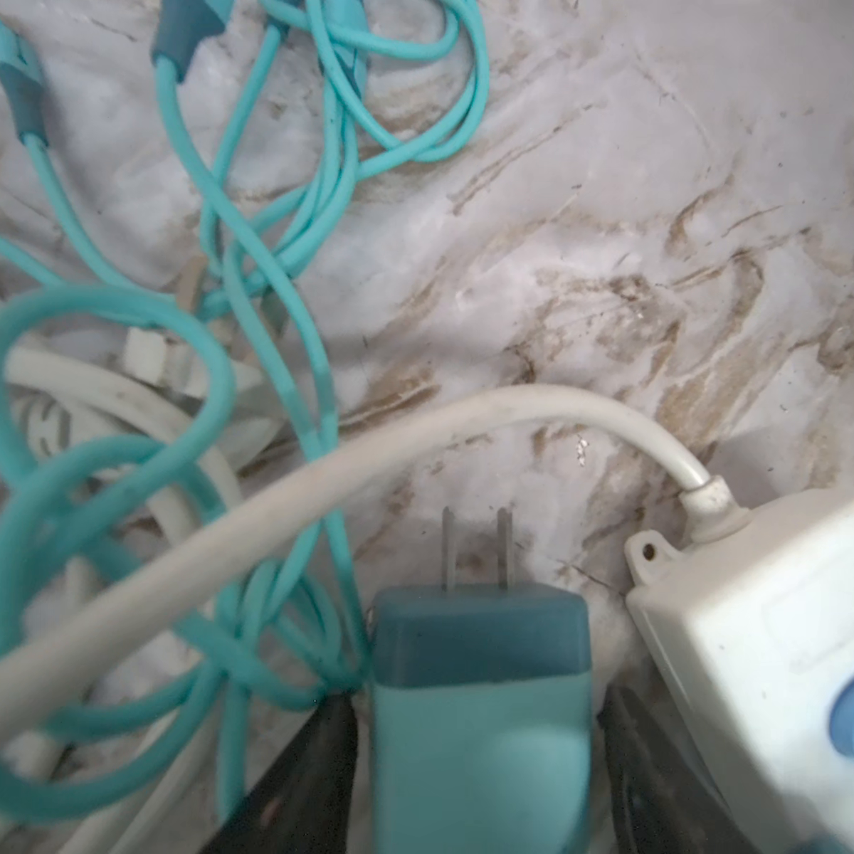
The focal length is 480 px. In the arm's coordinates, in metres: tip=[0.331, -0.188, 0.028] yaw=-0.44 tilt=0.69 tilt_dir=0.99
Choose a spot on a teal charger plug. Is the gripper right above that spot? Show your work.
Teal charger plug: pixel (480, 709)
Where the gripper would land: (479, 714)
Gap right in the picture ≈ -0.002 m
Gap up in the picture ≈ 0.005 m
Picture right, in the arm's axes = (cos(yaw), sin(yaw)) = (cos(-0.44), sin(-0.44)) = (0.905, -0.426)
Picture up, in the arm's axes = (-sin(yaw), cos(yaw)) = (0.426, 0.905)
Move = gap right × picture right + gap up × picture up = -0.002 × (0.905, -0.426) + 0.005 × (0.426, 0.905) = (0.000, 0.005) m
New position = tip + move = (0.331, -0.188) + (0.000, 0.005) = (0.331, -0.183) m
Distance to move = √(0.000² + 0.005²) = 0.005 m
Lined up (within 0.02 m)? 0.005 < 0.02, so yes
